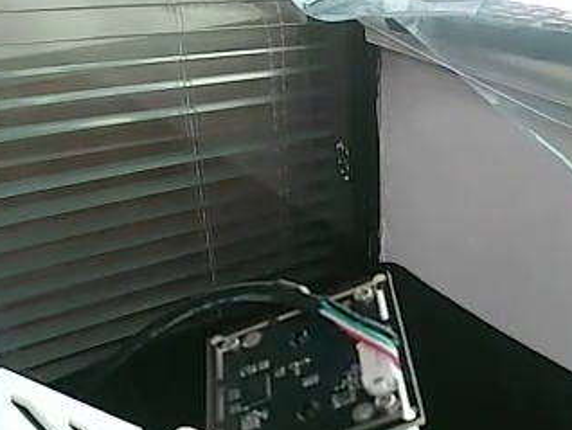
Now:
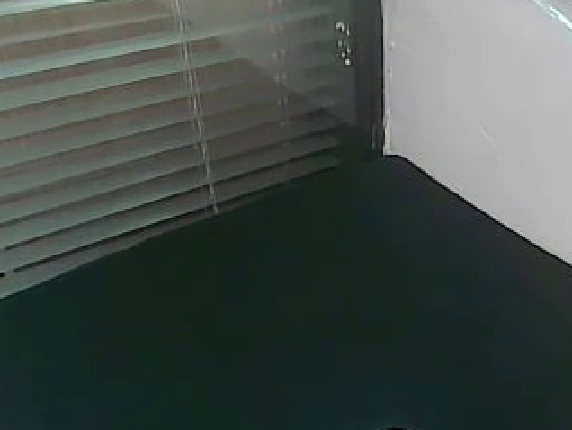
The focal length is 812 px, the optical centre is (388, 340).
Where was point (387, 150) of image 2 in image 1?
[383, 258]
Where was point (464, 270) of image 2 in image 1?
[455, 368]
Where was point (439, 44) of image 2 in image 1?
[429, 162]
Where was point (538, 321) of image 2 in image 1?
[526, 416]
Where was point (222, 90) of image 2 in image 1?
[228, 203]
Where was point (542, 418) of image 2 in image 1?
out of view
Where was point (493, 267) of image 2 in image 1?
[483, 365]
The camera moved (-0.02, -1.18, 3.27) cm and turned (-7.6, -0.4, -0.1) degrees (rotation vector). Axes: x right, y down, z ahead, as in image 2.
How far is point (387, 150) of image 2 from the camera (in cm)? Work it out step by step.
Match in image 1: (383, 258)
Lens distortion: small
Without the rotation = (383, 258) rotated by (7.6, 0.4, 0.1) degrees = (389, 147)
Parallax in y = 147 - 150 = -3 px, too small to triangulate
Estimated depth ~ 86.9 cm
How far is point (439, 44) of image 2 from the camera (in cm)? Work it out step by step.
Match in image 1: (429, 162)
Lens distortion: small
Without the rotation = (429, 162) rotated by (7.6, 0.4, 0.1) degrees = (437, 45)
Parallax in x = 437 - 439 = -2 px, too small to triangulate
Estimated depth ~ 72.1 cm
